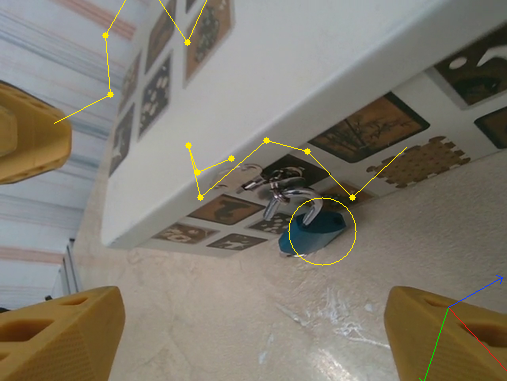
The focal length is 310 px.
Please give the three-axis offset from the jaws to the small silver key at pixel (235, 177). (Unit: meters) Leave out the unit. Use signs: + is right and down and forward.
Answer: (-0.006, -0.028, 0.028)
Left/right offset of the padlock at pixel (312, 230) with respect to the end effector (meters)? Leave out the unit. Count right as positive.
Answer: 0.025
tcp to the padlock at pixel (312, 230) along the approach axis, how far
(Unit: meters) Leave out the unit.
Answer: 0.046
